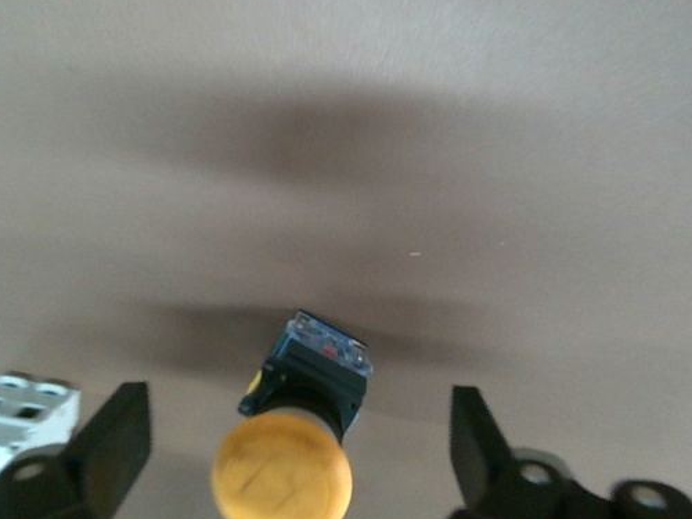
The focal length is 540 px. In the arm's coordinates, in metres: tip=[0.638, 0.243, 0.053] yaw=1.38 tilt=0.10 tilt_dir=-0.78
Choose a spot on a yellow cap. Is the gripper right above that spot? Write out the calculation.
Yellow cap: pixel (280, 474)
Going straight down, the gripper lands at: (305, 401)
Gap right in the picture ≈ -0.004 m
Gap up in the picture ≈ -0.007 m
Picture right, in the arm's axes = (cos(yaw), sin(yaw)) = (cos(1.38), sin(1.38)) = (0.190, 0.982)
Picture up, in the arm's axes = (-sin(yaw), cos(yaw)) = (-0.982, 0.190)
Move = gap right × picture right + gap up × picture up = -0.004 × (0.190, 0.982) + (-0.007) × (-0.982, 0.190) = (0.006, -0.005) m
New position = tip + move = (0.638, 0.243) + (0.006, -0.005) = (0.644, 0.238) m
Length of the move = √(0.006² + (-0.005)²) = 0.008 m
Lined up (within 0.02 m)? 0.008 < 0.02, so yes
